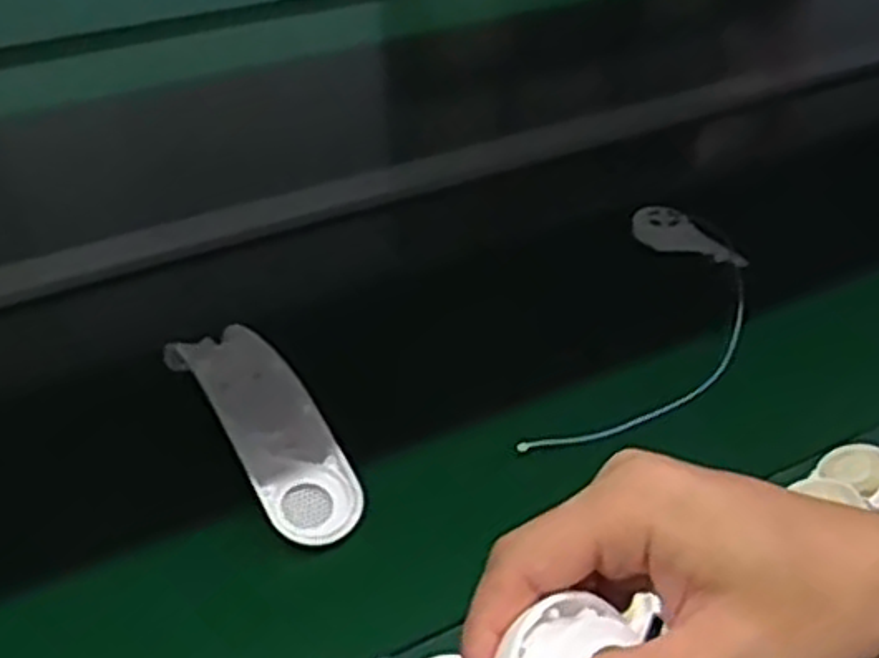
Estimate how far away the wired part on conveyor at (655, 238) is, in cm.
70.4
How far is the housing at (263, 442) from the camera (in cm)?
59.1
